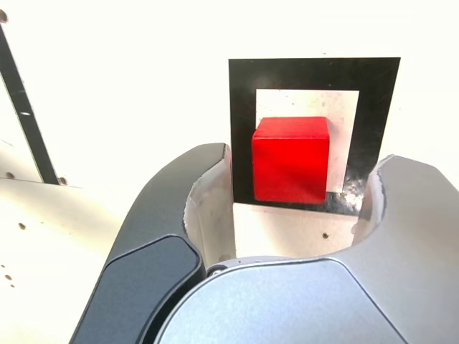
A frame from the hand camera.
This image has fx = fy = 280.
Operator: Could a parallel gripper set to 2 centimeters close around the red cube? (Y/N)
Robot: N
Operator: the depth at the red cube?
Robot: 14.9 centimeters
